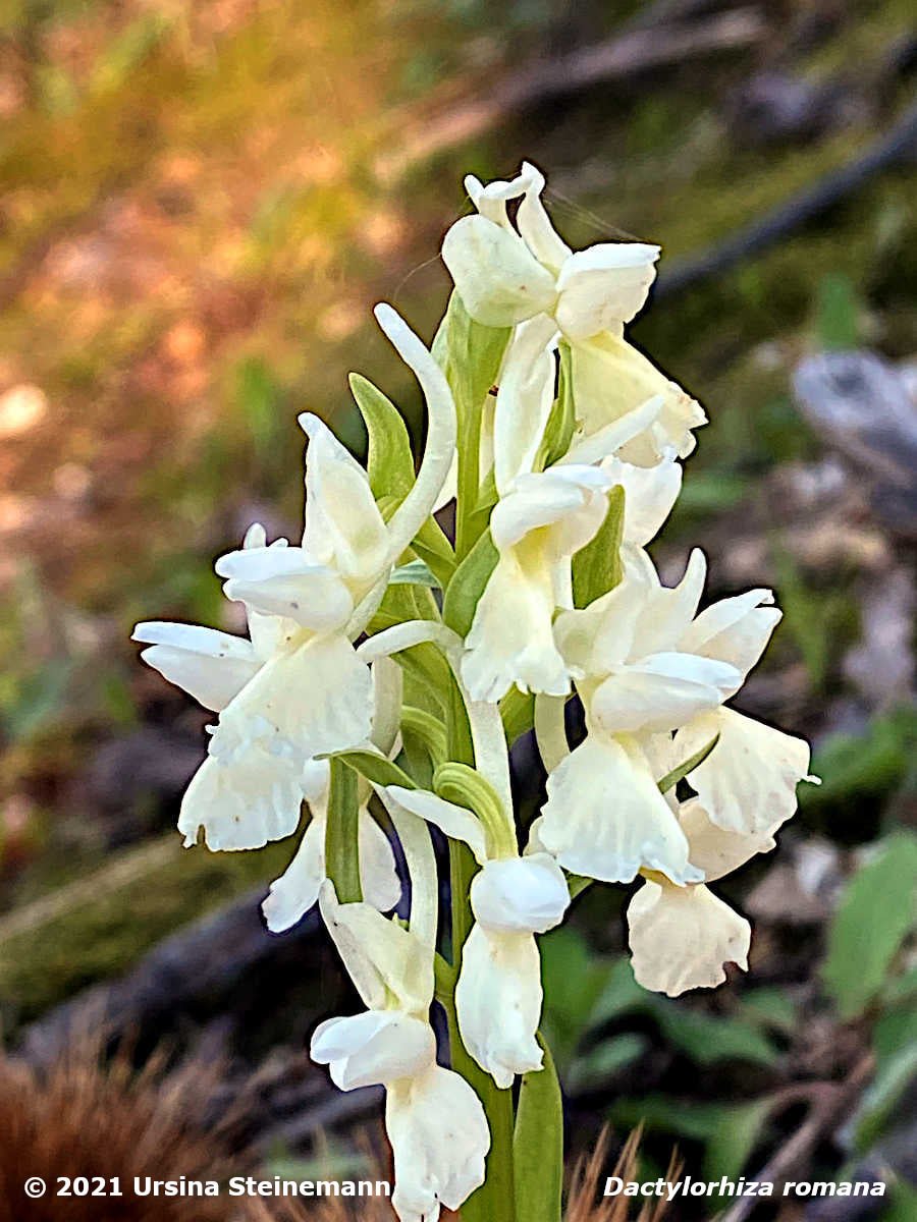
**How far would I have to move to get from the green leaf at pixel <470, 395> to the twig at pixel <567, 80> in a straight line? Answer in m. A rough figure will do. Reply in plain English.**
Taking depth into account, the green leaf at pixel <470, 395> and the twig at pixel <567, 80> are 0.30 m apart.

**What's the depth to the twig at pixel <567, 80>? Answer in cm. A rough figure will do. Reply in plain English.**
Seen from the camera, the twig at pixel <567, 80> lies at a depth of 41 cm.

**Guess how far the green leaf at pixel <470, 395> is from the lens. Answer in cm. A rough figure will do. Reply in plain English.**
The distance between the lens and the green leaf at pixel <470, 395> is 12 cm.

